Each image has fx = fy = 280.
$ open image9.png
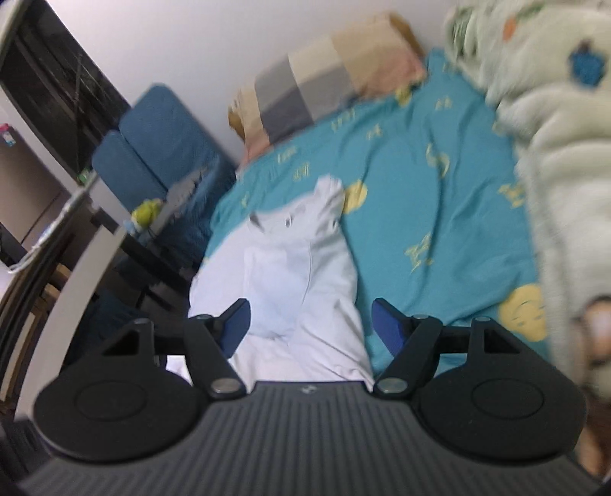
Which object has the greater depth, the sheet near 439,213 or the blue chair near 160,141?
the blue chair
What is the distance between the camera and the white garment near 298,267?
417 mm
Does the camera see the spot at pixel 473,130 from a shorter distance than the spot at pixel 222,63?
yes
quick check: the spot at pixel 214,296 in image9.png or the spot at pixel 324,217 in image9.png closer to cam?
the spot at pixel 324,217 in image9.png
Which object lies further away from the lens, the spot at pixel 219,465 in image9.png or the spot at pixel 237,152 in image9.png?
the spot at pixel 237,152 in image9.png
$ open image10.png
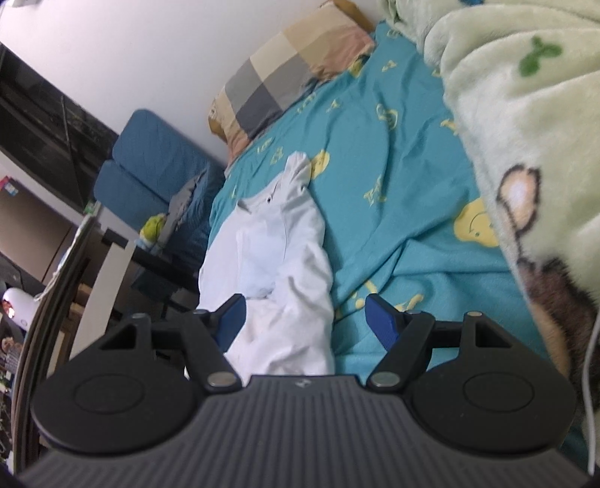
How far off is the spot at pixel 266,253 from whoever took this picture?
464 mm
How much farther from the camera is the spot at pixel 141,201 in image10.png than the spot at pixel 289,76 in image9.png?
515 mm
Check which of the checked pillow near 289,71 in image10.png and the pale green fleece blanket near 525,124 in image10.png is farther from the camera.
the checked pillow
